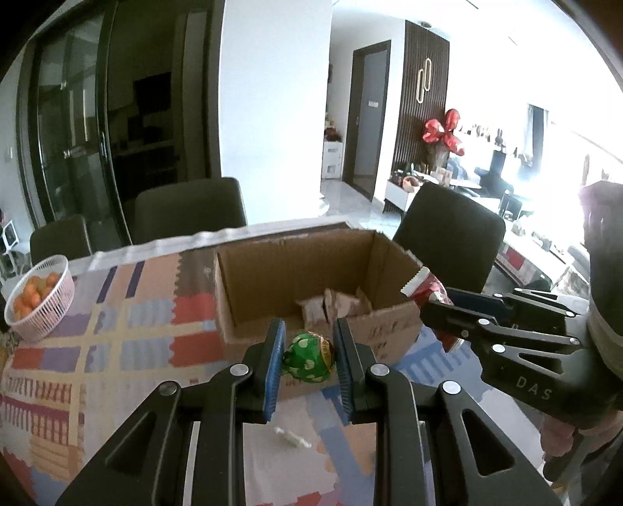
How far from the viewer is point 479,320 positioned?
111 millimetres

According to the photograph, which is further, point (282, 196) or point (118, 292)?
point (282, 196)

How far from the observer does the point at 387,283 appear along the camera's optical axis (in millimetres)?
338

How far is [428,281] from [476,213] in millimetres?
671

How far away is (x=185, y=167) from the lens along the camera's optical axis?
4.395ft

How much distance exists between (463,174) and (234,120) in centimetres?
324.1

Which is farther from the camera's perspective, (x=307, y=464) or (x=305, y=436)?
(x=305, y=436)

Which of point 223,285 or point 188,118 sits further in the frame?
point 188,118

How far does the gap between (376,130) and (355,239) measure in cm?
318.2

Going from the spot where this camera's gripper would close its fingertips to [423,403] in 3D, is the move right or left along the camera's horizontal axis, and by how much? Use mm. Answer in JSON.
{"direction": "right", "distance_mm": 38}

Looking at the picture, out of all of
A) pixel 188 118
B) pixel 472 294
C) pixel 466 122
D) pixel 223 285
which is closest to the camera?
pixel 472 294

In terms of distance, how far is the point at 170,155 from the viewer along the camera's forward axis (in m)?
2.272

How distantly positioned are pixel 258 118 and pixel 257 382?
1.340 meters

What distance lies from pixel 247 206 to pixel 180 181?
54.9 cm

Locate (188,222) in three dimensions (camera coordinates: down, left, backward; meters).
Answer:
(-0.132, 0.373, -0.674)

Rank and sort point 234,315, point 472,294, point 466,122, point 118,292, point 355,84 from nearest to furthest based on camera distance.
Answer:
point 472,294, point 234,315, point 118,292, point 466,122, point 355,84

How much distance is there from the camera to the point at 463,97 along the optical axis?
1.922m

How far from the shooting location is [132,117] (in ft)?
5.987

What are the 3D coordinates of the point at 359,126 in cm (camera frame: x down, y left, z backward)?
(-207.4, -76.7, -310.5)

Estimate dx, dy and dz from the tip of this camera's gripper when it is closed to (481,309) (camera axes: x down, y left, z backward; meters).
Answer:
(-0.003, -0.121, -0.002)

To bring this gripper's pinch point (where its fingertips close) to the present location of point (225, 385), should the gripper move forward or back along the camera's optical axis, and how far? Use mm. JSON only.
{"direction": "back", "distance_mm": 63}

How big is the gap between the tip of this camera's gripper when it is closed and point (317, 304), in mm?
238

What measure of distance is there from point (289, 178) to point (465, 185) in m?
2.784

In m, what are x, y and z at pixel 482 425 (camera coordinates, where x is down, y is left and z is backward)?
(0.047, -0.050, -0.043)

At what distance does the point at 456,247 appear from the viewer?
674 mm

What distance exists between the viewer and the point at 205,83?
0.907 meters

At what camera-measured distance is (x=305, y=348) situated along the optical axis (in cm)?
10.0
